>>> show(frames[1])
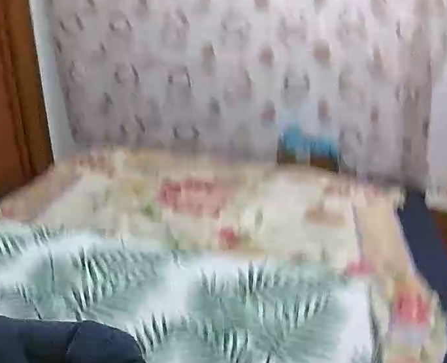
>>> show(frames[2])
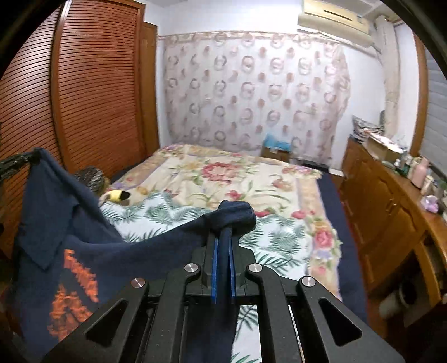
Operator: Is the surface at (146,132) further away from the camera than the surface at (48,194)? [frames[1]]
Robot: yes
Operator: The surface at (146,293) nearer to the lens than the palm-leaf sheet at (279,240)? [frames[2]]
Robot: yes
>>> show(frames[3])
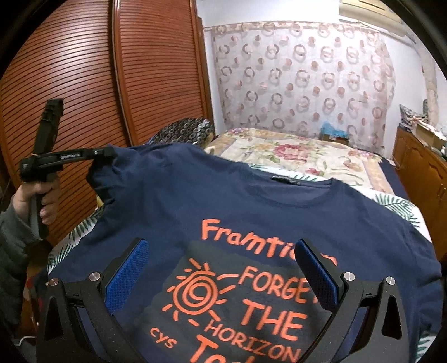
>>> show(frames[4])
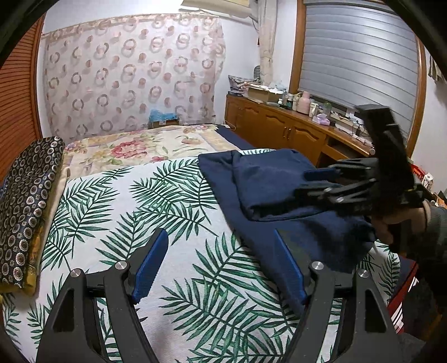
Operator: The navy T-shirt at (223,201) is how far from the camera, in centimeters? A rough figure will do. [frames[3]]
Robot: Looks like 31 centimetres.
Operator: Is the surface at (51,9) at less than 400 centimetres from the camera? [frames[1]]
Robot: yes
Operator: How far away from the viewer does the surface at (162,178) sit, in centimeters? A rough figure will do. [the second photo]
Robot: Looks like 105 centimetres.
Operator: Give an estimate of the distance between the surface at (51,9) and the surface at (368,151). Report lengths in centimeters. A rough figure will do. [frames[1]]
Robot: Close to 193 centimetres.
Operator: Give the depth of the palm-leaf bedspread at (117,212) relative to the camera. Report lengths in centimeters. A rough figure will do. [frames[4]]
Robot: I'd say 23 centimetres.
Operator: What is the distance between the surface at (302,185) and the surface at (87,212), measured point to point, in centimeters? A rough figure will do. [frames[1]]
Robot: Roughly 80 centimetres.
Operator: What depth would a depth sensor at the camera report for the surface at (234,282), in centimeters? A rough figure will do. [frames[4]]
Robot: The camera is 17 centimetres from the surface at (234,282).
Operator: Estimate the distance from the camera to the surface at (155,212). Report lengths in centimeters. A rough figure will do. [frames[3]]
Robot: About 29 centimetres.
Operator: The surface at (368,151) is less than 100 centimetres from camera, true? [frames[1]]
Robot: no
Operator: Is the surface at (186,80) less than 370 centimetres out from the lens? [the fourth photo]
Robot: yes
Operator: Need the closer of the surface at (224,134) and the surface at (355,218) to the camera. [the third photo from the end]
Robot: The surface at (355,218) is closer.
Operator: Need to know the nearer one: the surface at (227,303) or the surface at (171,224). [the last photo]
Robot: I'd say the surface at (227,303).
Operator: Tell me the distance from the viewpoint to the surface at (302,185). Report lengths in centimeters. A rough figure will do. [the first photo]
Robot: Its depth is about 154 centimetres.
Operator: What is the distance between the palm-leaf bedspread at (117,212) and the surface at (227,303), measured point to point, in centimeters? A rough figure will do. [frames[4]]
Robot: Around 20 centimetres, point to point.
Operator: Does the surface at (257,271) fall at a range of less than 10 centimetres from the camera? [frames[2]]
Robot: yes
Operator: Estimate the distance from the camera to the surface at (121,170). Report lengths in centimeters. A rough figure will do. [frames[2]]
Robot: About 116 centimetres.
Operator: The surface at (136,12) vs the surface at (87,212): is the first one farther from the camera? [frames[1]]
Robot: yes
